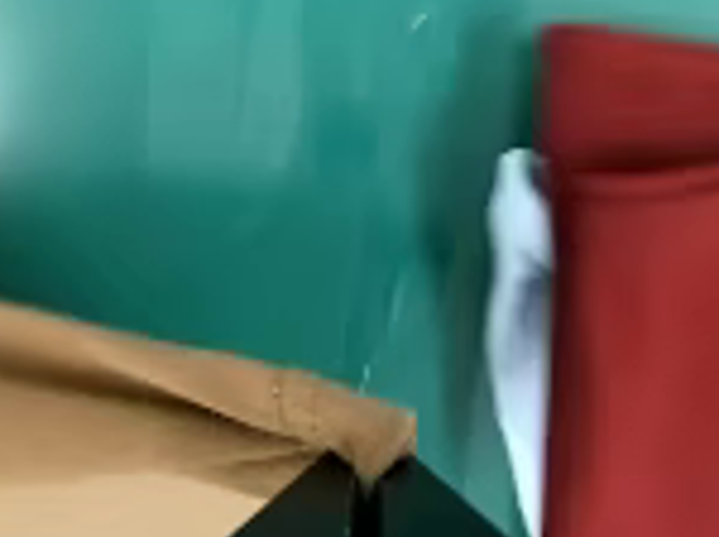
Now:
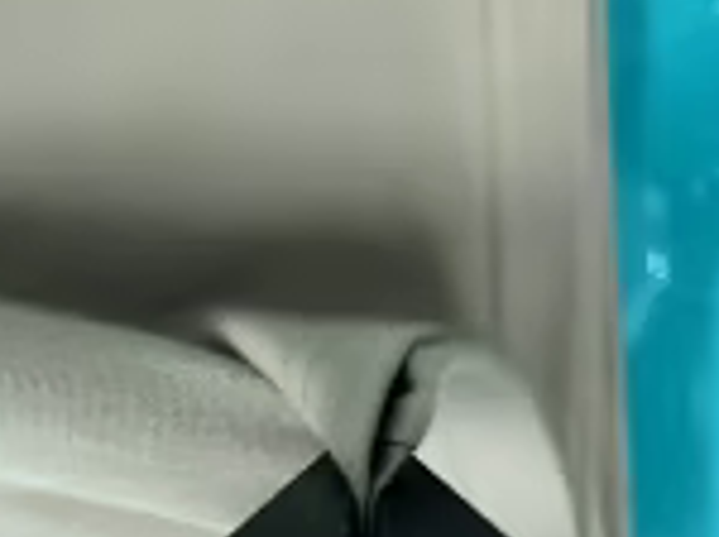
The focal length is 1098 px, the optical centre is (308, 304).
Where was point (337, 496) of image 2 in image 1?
on the gripper
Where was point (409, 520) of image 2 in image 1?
on the gripper
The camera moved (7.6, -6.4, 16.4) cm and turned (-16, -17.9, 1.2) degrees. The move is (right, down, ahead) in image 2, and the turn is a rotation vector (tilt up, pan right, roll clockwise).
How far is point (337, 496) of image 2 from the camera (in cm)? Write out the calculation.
Match in image 1: it moves with the camera, so can't triangulate
Depth ≈ 14.2 cm
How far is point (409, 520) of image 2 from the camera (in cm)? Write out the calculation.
Match in image 1: it moves with the camera, so can't triangulate
Depth ≈ 13.6 cm
